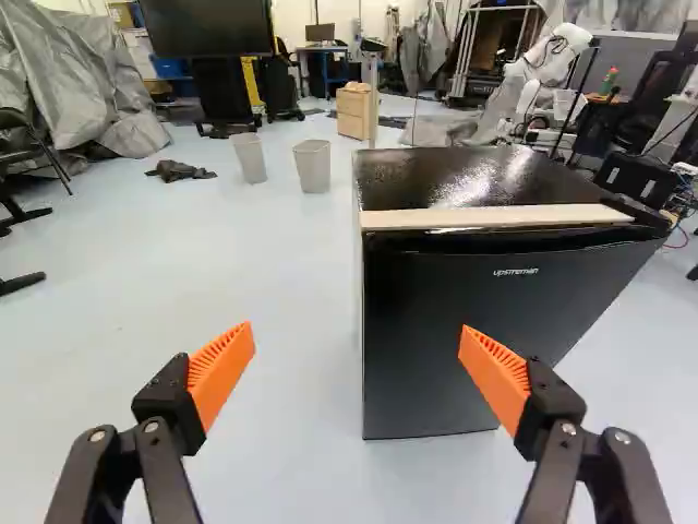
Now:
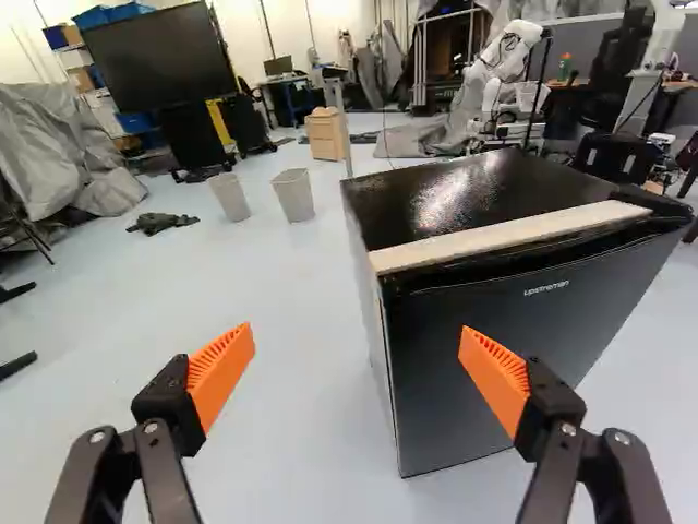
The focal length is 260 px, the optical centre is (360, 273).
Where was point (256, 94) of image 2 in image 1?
[293, 58]
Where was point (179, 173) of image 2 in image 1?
[204, 126]
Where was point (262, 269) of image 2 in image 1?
[269, 232]
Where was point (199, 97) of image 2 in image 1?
[235, 52]
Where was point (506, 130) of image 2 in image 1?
[536, 135]
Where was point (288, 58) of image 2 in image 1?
[331, 26]
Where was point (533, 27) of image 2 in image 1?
[584, 34]
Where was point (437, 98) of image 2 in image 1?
[476, 93]
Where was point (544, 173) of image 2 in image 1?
[548, 171]
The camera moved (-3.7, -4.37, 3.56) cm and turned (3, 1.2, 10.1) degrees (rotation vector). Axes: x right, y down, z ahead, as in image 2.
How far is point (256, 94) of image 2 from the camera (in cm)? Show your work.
Same point in image 1: (293, 58)
Lens distortion: small
Corrected for the turn = (293, 58) rotated by (-3, -1.2, -10.1) degrees = (256, 93)
Disparity in y = 93 - 94 = -1 px, too small to triangulate
Depth ≈ 618.9 cm
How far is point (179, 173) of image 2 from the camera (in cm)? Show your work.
Same point in image 1: (204, 126)
Lens distortion: small
Corrected for the turn = (204, 126) rotated by (-3, -1.2, -10.1) degrees = (178, 171)
Disparity in y = 171 - 173 = -2 px, too small to triangulate
Depth ≈ 418.9 cm
